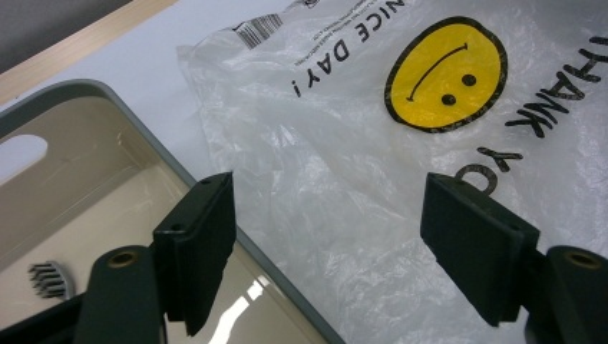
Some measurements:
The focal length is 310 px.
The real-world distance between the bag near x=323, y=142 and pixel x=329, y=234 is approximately 0.079 m.
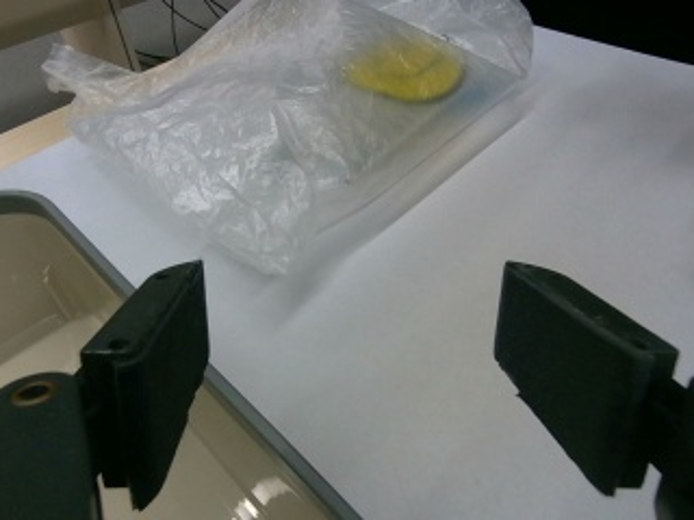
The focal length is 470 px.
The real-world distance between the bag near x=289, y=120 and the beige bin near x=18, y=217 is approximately 0.155 m.
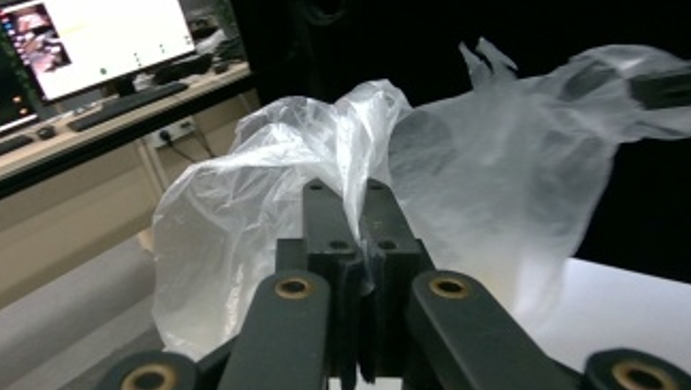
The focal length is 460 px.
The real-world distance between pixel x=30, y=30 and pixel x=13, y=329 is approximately 1.274 m.
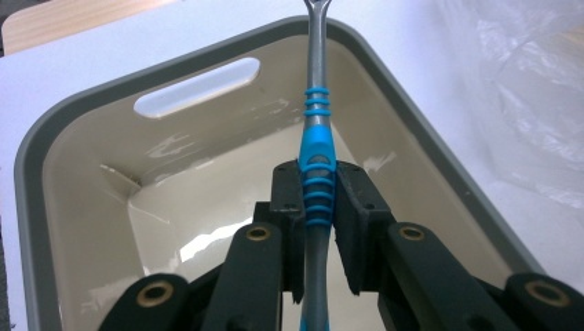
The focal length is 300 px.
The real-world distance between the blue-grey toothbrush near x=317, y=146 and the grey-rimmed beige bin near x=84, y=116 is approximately 0.141 m.
